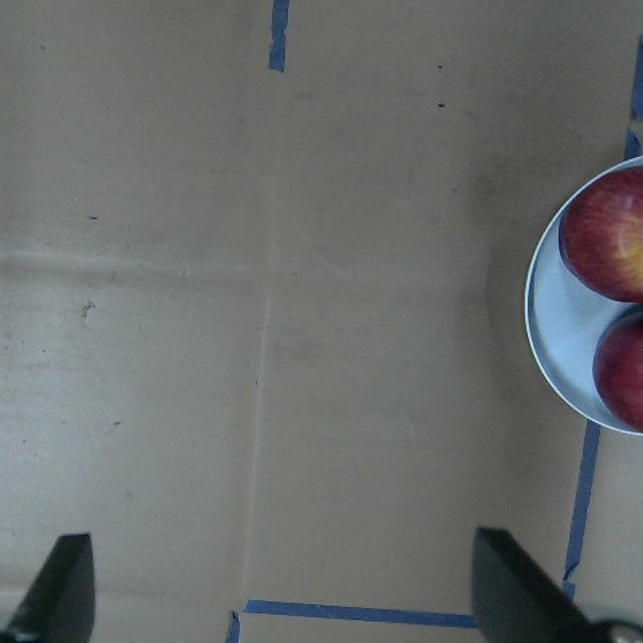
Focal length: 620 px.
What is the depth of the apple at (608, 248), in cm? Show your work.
Real size ≈ 7.2 cm
Endpoints: (608, 173), (608, 296)
Size in the image = 296 - 173 = 123 px
Depth = focal length · real size / size in the image = 620 · 7.2 / 123 = 36.3 cm
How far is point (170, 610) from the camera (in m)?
0.453
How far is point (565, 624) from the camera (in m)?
0.109
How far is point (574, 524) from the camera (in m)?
0.439
